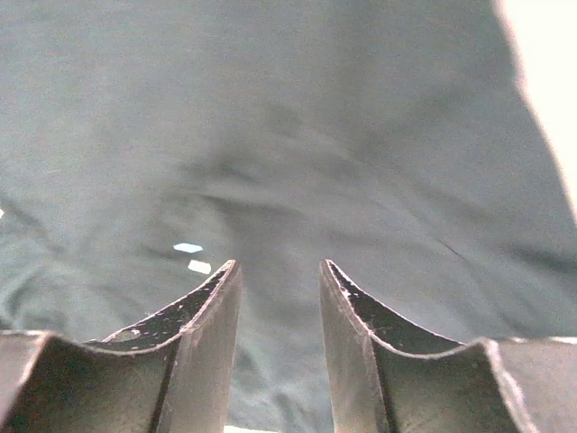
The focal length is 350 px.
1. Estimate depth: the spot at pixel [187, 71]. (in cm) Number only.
20.6
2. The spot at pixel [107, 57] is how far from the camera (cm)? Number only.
21.0
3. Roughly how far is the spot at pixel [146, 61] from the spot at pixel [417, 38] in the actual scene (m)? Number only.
0.153
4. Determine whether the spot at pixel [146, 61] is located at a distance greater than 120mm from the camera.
yes
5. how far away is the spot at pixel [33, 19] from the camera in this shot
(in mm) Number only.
208
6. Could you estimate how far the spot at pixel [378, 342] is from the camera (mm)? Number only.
69
